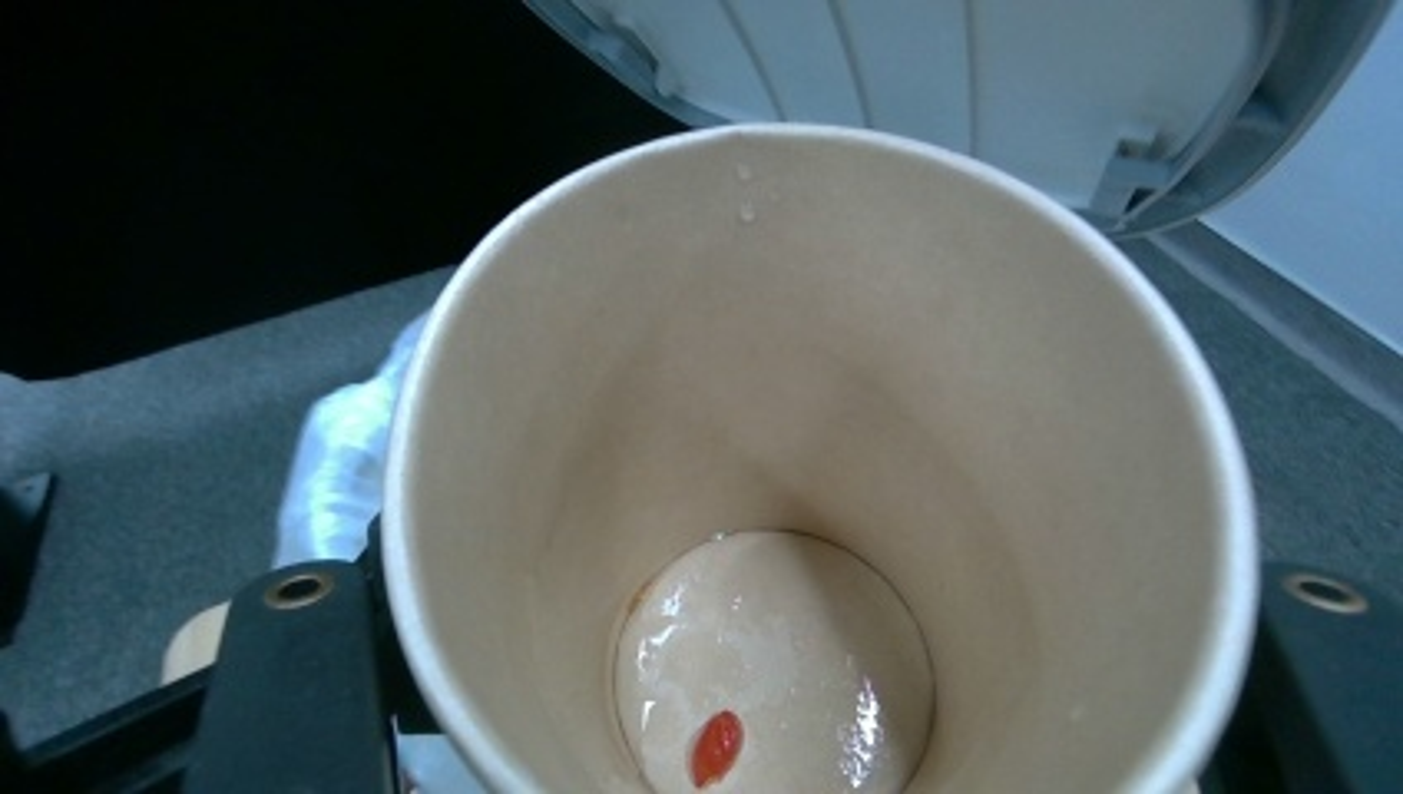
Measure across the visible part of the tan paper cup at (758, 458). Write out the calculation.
True size ≈ 7.8 cm
Edge pixels: (392, 456), (1242, 462)
Size in pixels = sqrt((1242 - 392)^2 + (462 - 456)^2) = 850 px
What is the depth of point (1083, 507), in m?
0.083
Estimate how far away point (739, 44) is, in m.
0.212
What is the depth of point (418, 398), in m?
0.070
